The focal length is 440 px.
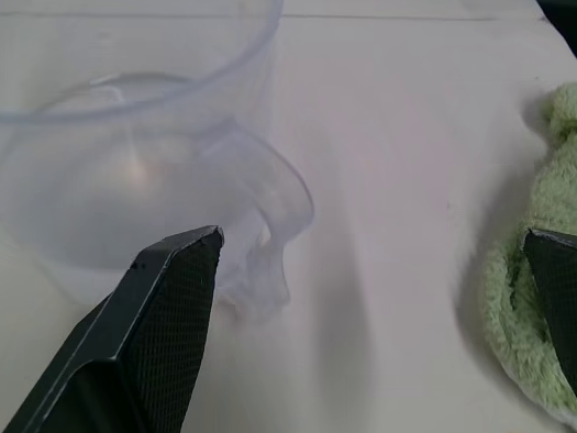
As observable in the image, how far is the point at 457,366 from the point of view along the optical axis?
0.158m

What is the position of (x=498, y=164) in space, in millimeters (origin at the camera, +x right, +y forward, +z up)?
(109, 222, 27)

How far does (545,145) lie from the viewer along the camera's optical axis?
23.5 centimetres

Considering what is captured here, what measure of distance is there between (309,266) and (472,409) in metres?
0.078

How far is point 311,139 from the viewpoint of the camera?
216 millimetres

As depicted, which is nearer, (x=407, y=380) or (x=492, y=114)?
(x=407, y=380)

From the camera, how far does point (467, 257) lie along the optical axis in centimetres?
18.8

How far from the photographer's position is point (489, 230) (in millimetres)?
197

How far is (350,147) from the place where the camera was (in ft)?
0.713

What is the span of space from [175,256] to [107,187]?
0.115 metres

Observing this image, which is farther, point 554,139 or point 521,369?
point 554,139

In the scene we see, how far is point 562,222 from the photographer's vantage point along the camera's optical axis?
0.161 m

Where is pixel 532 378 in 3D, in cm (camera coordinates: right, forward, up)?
(8.1, 14.0, -5.4)

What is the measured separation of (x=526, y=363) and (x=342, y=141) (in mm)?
127

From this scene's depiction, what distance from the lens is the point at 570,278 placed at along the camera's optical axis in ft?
0.264

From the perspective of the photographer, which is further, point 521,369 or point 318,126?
point 318,126

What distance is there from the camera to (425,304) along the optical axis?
0.565 ft

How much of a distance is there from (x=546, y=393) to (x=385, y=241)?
0.080 metres

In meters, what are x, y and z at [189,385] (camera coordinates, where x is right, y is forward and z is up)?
(-0.017, 0.077, -0.030)

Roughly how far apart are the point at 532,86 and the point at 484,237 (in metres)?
0.133

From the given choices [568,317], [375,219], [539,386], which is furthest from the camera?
[375,219]

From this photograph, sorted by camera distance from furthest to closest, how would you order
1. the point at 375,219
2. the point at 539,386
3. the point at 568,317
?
the point at 375,219 > the point at 539,386 > the point at 568,317

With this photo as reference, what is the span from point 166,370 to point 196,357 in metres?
0.014
